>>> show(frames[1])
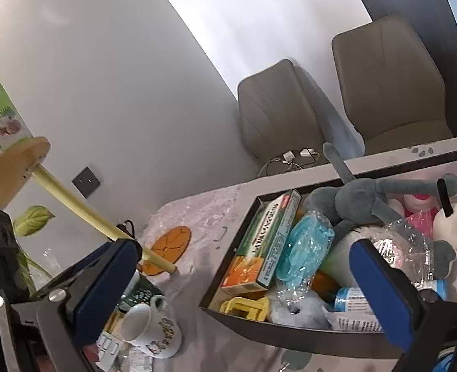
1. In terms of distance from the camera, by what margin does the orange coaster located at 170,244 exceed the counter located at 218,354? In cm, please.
37.5 centimetres behind.
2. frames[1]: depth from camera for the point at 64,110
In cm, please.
Maybe 76.6 centimetres.
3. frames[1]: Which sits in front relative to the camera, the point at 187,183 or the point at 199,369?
Looks like the point at 199,369.
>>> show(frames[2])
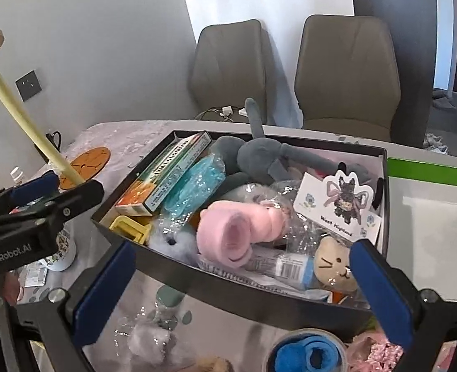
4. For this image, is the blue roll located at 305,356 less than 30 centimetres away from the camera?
Yes
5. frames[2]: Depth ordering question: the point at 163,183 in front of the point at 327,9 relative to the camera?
Yes
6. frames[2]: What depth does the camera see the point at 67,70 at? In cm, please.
It's roughly 74.3 centimetres from the lens.
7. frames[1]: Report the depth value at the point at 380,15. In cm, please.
75.3 centimetres.
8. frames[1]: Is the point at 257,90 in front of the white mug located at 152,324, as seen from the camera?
No
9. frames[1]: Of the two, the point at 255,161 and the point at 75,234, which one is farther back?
My answer is the point at 255,161.
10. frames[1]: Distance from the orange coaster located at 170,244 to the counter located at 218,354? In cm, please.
I'd say 41.3 centimetres.
